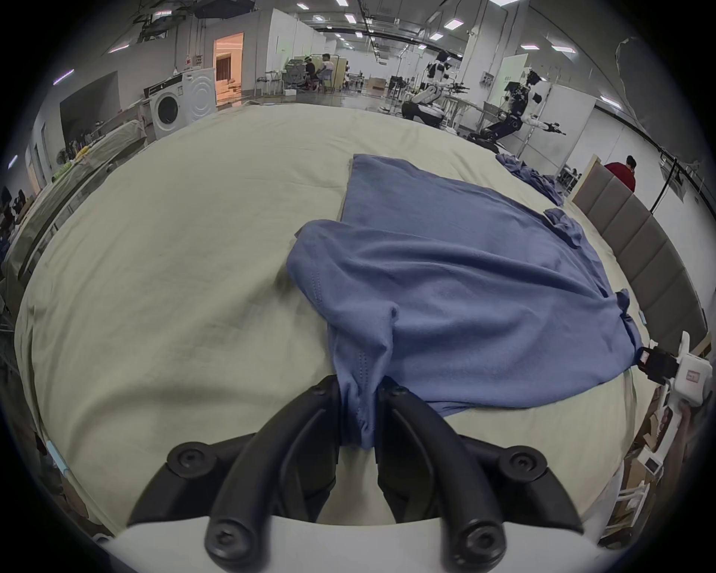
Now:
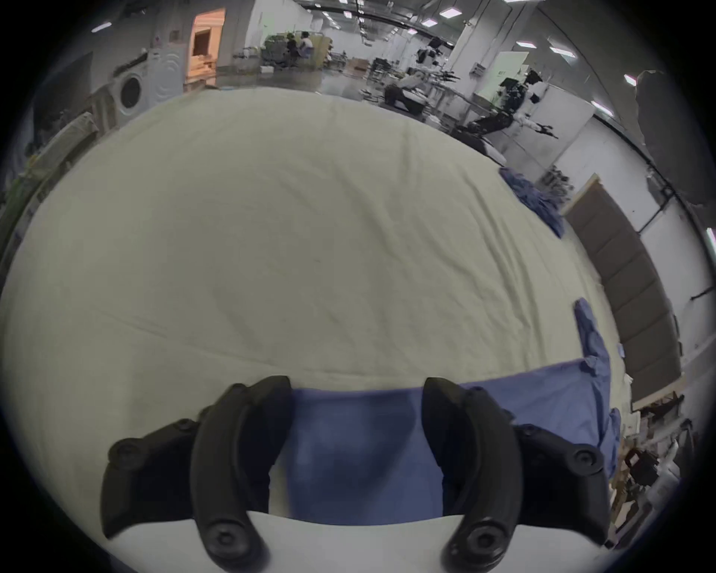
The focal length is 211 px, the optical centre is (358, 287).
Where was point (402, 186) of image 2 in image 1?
[399, 150]
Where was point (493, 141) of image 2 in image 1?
[506, 146]
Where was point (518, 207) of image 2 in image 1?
[506, 175]
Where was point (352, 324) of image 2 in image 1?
[366, 179]
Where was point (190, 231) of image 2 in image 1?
[283, 155]
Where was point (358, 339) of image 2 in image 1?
[368, 183]
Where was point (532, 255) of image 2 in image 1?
[509, 195]
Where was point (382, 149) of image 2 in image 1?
[388, 136]
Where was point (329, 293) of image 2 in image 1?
[355, 171]
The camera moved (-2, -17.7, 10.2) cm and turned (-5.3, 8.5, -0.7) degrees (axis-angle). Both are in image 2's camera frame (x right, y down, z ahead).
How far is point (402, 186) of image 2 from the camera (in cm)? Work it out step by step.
Same point in image 1: (399, 150)
Lens distortion: too large to triangulate
Depth ≈ 23.0 cm
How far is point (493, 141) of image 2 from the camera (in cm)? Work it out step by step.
Same point in image 1: (506, 146)
Lens distortion: too large to triangulate
Depth ≈ 250.4 cm
